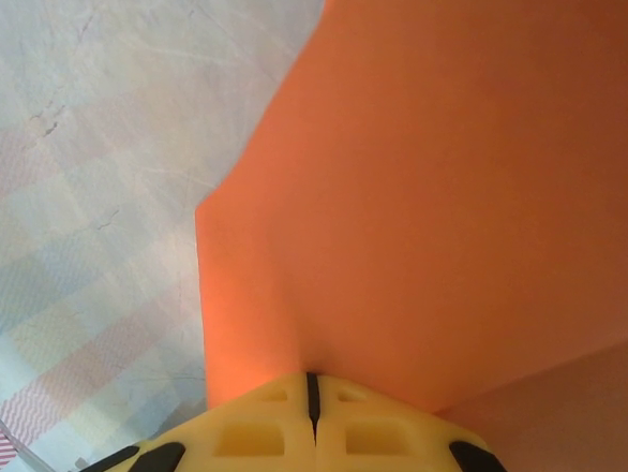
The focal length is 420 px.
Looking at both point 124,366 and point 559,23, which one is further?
point 124,366

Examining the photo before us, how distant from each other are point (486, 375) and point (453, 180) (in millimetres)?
33

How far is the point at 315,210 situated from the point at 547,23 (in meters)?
0.039

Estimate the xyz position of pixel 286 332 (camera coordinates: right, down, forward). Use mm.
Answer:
(-6, 20, 89)

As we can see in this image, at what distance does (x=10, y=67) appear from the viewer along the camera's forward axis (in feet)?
0.333

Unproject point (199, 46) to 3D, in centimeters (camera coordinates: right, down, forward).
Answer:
(-1.8, -3.0, 6.7)

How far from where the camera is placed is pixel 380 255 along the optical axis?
0.066m

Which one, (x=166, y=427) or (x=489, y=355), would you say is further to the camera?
(x=166, y=427)

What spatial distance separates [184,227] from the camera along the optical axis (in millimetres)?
94

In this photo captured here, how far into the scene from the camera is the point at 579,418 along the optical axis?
2.41 inches

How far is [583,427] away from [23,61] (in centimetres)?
13.3

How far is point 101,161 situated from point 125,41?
0.111ft

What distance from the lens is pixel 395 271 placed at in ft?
0.216

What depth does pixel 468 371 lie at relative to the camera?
2.65 inches

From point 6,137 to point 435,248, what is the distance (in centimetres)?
12.8

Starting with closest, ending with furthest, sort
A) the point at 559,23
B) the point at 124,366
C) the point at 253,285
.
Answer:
the point at 559,23 < the point at 253,285 < the point at 124,366

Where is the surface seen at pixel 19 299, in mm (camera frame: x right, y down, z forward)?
(-143, 31, 201)

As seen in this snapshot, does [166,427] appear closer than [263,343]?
No

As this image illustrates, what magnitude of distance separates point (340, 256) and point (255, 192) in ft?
0.062

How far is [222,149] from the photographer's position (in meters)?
0.075

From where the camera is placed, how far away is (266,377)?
10.2cm

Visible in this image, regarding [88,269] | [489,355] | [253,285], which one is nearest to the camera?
[489,355]

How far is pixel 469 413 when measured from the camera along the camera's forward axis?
0.072 m
